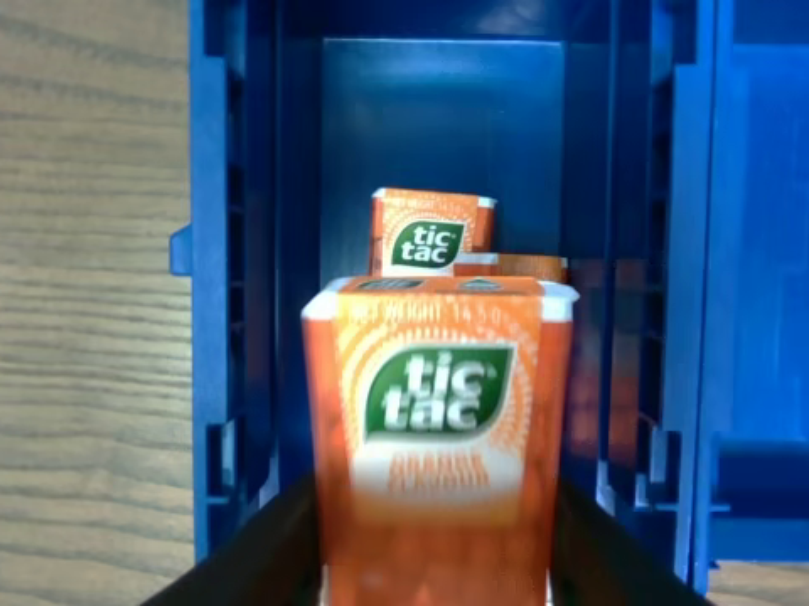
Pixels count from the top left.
> How far does the hand have to reach forward to get level with the blue tray located at (235, 253)? (Unit: millimeters)
approximately 30 mm
> What's the left-right, up-down, front-back correction to get the jaws on the upright orange box located at (440, 404)? (Unit: millimeters)
right: 2 mm, up: 27 mm, back: 7 mm
> How far laterally do the gripper fingers have to travel to be aligned with the blue tray located at (235, 253)? (Unit: millimeters)
left: 40 mm
